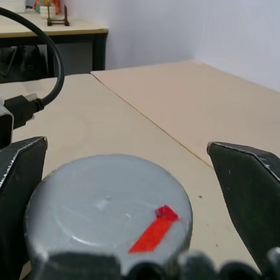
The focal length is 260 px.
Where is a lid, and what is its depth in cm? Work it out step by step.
Pixel: (108, 211)
Edges: (32, 197), (191, 226)
Size in pixels = √((191 - 32)² + (226 - 197)²) = 162 px
True size ≈ 4.5 cm
Depth = focal length · true size / size in pixels = 260 · 4.5 / 162 = 7.2 cm
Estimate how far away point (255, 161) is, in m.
0.073
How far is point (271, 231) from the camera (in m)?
0.066
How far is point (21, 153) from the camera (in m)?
0.076
